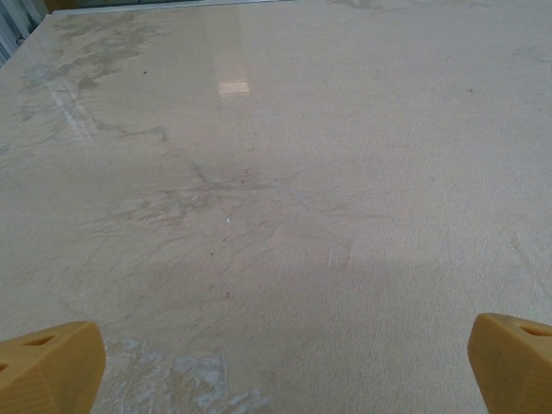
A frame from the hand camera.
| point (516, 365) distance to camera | 7.7 cm. |
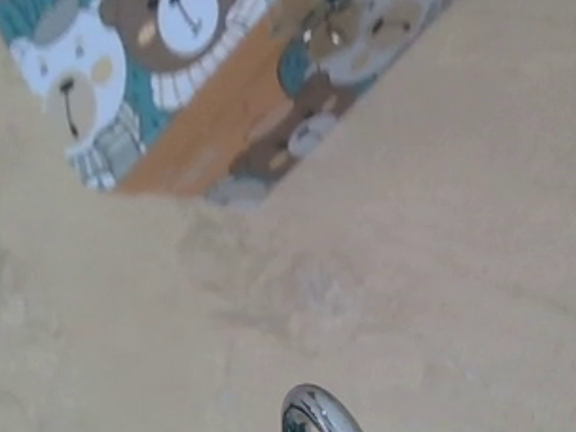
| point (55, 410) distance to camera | 35.2 cm. |
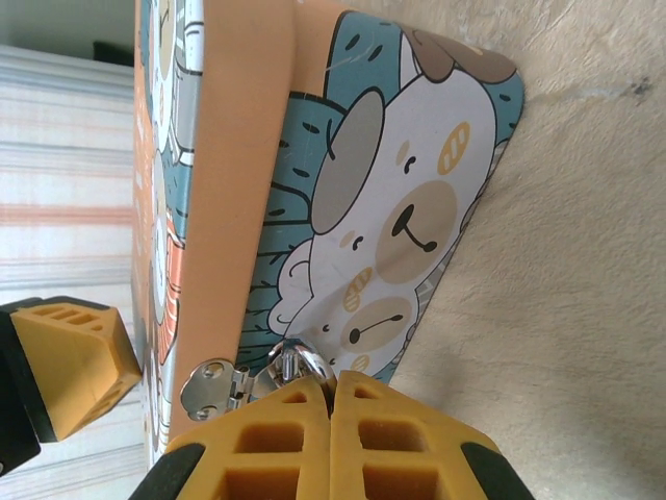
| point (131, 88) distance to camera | 74.3 cm. |
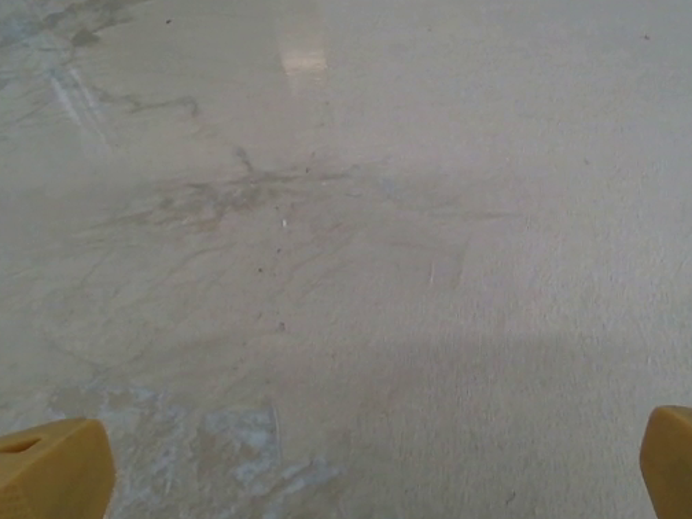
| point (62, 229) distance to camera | 21.3 cm. |
